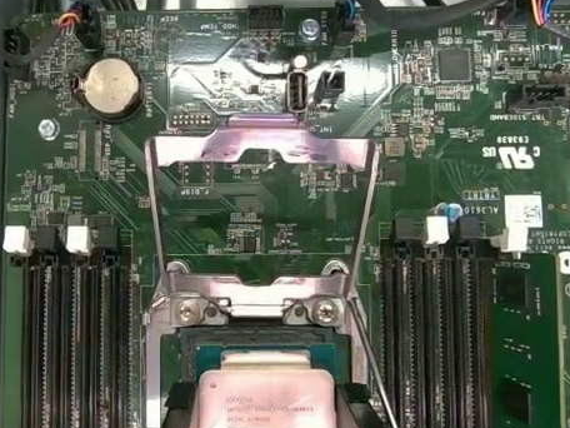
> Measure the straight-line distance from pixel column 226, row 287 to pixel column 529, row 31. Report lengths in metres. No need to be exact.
It comes to 0.14 metres.
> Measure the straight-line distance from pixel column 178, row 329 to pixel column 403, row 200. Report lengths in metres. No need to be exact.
It comes to 0.09 metres.
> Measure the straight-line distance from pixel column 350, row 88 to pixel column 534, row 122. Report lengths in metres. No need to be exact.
It comes to 0.07 metres.
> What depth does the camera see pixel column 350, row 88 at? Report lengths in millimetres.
Close to 181 millimetres.
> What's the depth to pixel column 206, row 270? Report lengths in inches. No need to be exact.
7 inches from the camera.
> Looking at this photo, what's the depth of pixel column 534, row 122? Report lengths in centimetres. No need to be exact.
About 18 centimetres from the camera.
